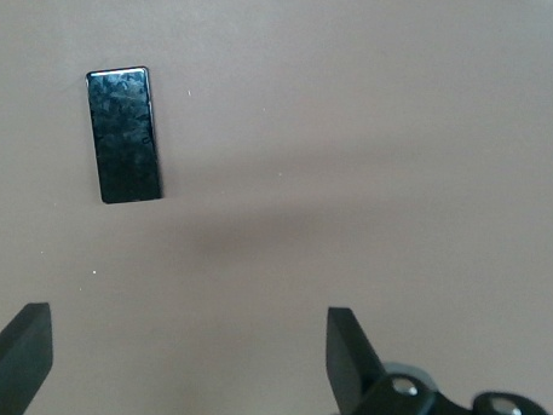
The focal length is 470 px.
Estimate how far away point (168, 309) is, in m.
0.587
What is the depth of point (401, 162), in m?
0.563
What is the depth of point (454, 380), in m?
0.602
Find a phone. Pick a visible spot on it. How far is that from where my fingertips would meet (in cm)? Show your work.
Where the fingertips would meet: at (193, 317), depth ≈ 16.4 cm
Phone: at (120, 96), depth ≈ 54.5 cm
Forward = object depth - fingertip depth = 54.5 - 16.4 = 38.1 cm
Right of the fingertips ≈ -11.0 cm
Down from the fingertips ≈ -11.9 cm
Straight-line distance = √(forward² + right² + down²) = √(38.1² + (-11.0)² + (-11.9)²) = 41.4 cm
